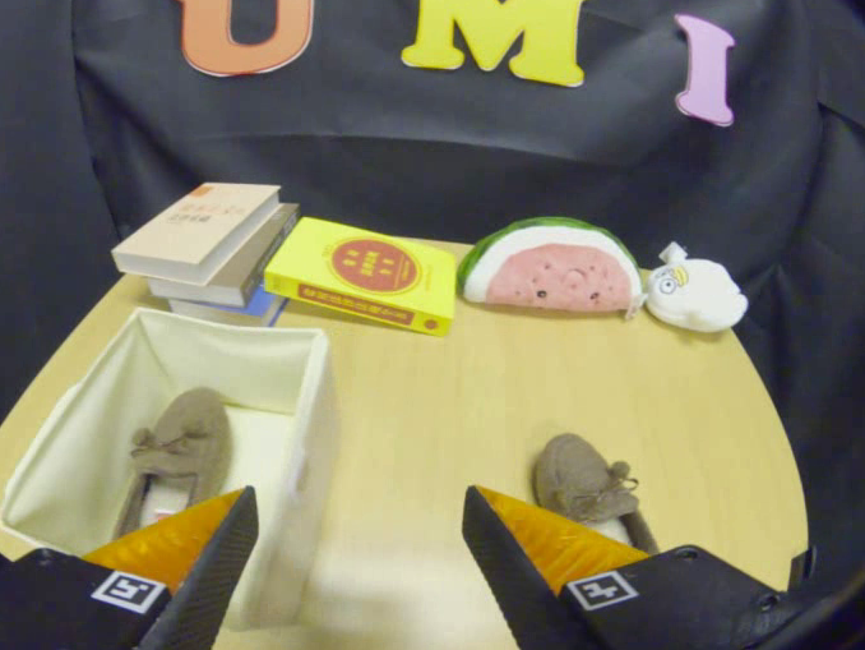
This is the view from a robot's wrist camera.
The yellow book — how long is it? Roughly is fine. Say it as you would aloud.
Two hundred sixty-six millimetres.
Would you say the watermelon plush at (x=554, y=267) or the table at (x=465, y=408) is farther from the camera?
The watermelon plush.
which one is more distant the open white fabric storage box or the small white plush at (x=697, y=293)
The small white plush.
